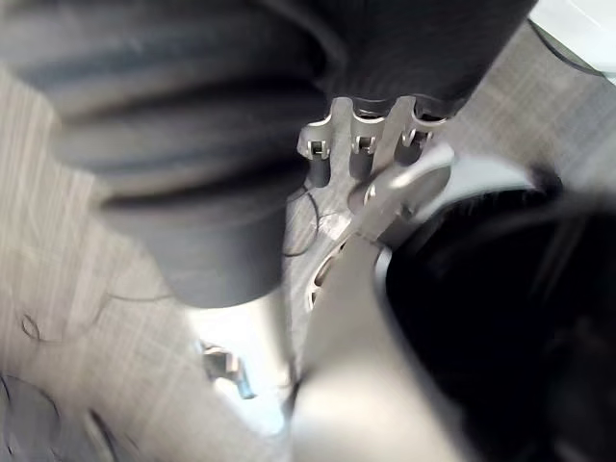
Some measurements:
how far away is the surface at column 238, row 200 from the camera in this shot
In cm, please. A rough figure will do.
The camera is 6 cm from the surface at column 238, row 200.
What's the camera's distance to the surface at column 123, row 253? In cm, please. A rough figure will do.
I'd estimate 91 cm.
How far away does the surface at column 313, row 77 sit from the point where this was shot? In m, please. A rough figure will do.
0.07 m.
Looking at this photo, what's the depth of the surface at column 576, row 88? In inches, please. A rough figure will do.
Its depth is about 24 in.
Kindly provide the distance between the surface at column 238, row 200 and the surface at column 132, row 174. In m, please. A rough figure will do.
Close to 0.02 m.
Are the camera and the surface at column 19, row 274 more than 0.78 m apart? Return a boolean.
True
